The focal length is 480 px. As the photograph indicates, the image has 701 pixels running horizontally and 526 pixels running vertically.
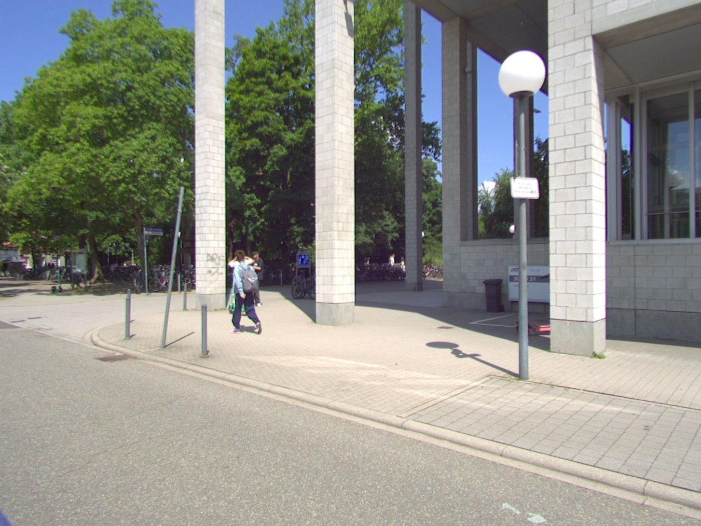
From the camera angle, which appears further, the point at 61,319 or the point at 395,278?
the point at 395,278

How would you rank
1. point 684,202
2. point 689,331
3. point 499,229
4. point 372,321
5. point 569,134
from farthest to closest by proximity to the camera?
1. point 499,229
2. point 372,321
3. point 684,202
4. point 689,331
5. point 569,134

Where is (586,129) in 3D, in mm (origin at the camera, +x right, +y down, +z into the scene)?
(3553, -1949, 7165)

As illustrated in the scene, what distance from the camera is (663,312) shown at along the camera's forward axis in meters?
8.76

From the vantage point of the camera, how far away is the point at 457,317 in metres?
12.3

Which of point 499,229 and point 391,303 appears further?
point 499,229

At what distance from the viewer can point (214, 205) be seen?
1464 cm

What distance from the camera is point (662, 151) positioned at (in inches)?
359

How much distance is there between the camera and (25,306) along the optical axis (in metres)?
18.1

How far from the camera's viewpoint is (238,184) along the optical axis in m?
25.6

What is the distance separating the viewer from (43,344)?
31.4 ft

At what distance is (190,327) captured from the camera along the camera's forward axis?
1095cm

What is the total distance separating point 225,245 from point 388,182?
19754 mm

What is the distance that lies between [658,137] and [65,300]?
69.4 feet

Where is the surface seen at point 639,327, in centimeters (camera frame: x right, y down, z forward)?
(542, 117, 901)

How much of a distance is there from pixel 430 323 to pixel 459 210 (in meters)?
5.04

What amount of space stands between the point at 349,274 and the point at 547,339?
4.46m

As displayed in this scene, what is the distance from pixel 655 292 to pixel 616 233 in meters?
22.9

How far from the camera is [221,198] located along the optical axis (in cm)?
1478

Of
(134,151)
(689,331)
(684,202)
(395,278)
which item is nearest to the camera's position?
(689,331)

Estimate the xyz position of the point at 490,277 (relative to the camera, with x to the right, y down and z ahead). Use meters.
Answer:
(4.03, 0.41, 13.77)

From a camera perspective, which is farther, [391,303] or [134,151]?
[134,151]

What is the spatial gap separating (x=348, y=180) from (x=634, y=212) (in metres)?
6.01
